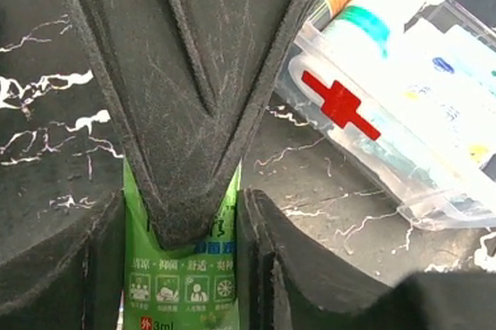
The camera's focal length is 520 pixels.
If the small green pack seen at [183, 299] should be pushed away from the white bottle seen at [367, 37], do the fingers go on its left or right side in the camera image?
Right
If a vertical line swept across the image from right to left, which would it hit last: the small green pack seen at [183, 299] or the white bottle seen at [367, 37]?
The small green pack
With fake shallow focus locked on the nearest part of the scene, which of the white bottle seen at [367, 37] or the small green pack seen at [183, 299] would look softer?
The white bottle
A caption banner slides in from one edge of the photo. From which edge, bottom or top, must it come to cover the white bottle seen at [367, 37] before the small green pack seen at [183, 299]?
Top
